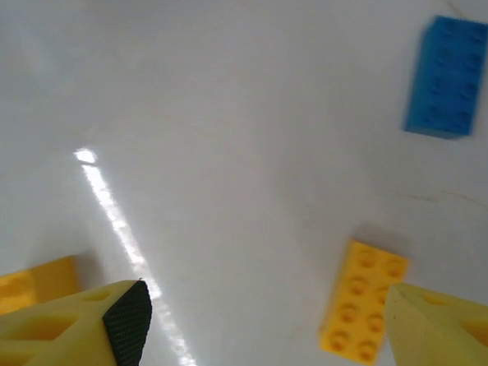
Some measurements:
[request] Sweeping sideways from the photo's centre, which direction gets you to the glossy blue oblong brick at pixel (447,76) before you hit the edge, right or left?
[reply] right
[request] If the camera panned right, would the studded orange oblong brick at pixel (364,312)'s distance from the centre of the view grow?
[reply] no
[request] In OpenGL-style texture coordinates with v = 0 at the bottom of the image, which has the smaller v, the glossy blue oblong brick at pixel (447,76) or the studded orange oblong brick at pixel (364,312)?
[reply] the studded orange oblong brick
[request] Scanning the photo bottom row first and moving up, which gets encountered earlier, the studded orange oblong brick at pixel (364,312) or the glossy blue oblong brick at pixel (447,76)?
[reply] the studded orange oblong brick
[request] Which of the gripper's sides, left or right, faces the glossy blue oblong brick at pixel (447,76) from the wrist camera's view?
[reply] right
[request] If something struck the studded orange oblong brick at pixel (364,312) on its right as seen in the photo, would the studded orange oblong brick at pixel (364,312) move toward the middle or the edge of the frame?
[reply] the middle
